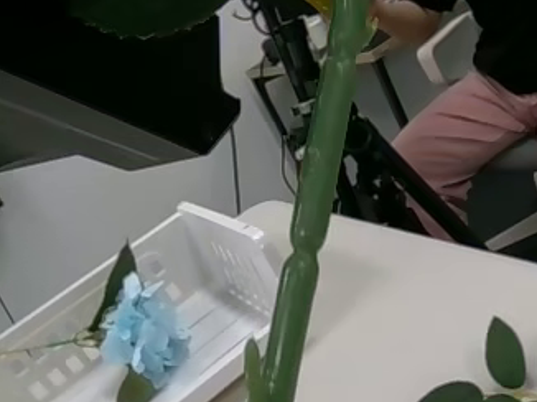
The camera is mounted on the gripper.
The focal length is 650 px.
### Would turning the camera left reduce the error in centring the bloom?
yes

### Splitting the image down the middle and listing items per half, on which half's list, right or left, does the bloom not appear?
right

